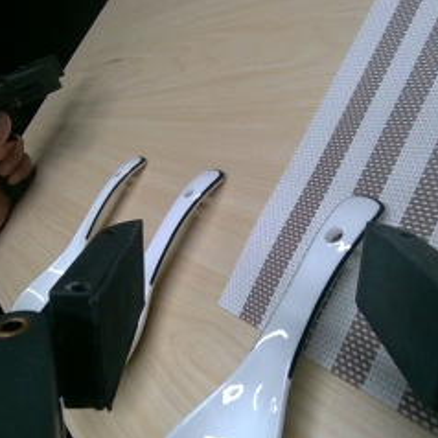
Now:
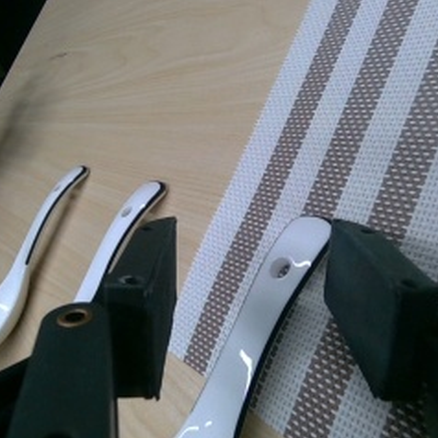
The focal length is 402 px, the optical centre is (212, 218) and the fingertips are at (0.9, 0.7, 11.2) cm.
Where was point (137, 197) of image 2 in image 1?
[196, 183]
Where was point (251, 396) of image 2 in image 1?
[302, 344]
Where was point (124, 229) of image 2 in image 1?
[184, 211]
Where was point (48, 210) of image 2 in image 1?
[108, 194]
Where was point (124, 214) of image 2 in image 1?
[186, 195]
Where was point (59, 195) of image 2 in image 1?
[119, 182]
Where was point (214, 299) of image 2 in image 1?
[270, 264]
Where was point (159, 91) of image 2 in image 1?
[217, 94]
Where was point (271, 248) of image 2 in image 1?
[324, 223]
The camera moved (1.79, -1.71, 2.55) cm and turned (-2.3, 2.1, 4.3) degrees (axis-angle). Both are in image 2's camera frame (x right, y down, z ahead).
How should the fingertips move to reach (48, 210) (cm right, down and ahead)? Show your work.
In image 1: (108, 194)
Lens distortion: small
With the camera's turn undone = (108, 194) rotated by (2.3, -2.1, -4.3) degrees = (90, 186)
Parallax in x = 90 − 48 = 42 px
Pixels from centre = 90 − 212 = -122 px
Depth = (focal length × move right − pixels from centre × move ahead) / parallax = (402 × 1.79 − (-122) × 2.55) / 42 = (719.58 − (-311.1)) / 42 = 1030.68 / 42 = 24.5 cm
Right of the camera = (x − centre x) × depth / focal length = (48 − 212) × 24.5 / 402 = -10.0 cm
Down from the camera = (y − centre y) × depth / focal length = (210 − 218) × 24.5 / 402 = -0.5 cm
From the fingertips = (right, down, depth) − fingertips = (-10.0, -0.5, 24.5) − (0.9, 0.7, 11.2) = (-10.9, -1.2, 13.3) cm
Is that point where the fingertips would close? no
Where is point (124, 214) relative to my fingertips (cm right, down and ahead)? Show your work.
In image 1: (186, 195)
Lens distortion: small
With the camera's turn undone = (186, 195) rotated by (2.3, -2.1, -4.3) degrees = (169, 181)
Parallax in x = 169 − 124 = 45 px
Pixels from centre = 169 − 212 = -43 px
Depth = (focal length × move right − pixels from centre × move ahead) / parallax = (402 × 1.79 − (-43) × 2.55) / 45 = (719.58 − (-109.65)) / 45 = 829.23 / 45 = 18.4 cm
Right of the camera = (x − centre x) × depth / focal length = (124 − 212) × 18.4 / 402 = -4.0 cm
Down from the camera = (y − centre y) × depth / focal length = (214 − 218) × 18.4 / 402 = -0.2 cm
From the fingertips = (right, down, depth) − fingertips = (-4.0, -0.2, 18.4) − (0.9, 0.7, 11.2) = (-4.9, -0.9, 7.2) cm
Is that point where the fingertips would close? no
